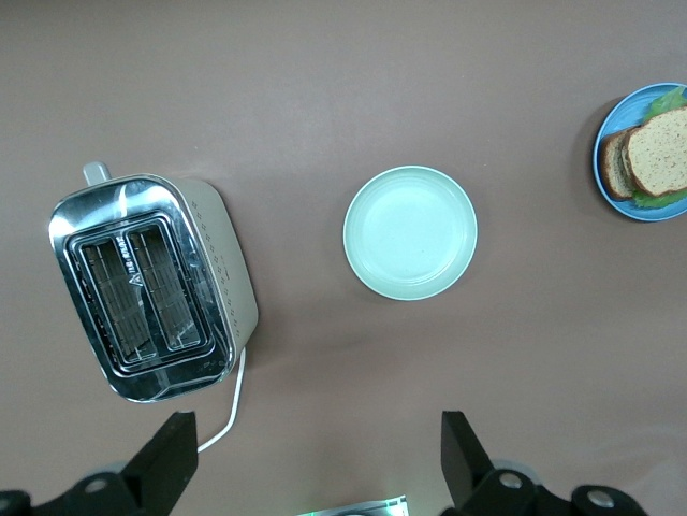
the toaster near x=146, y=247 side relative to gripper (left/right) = left
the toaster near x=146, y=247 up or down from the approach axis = up
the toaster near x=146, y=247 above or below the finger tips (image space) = above
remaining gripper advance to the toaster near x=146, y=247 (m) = 0.294
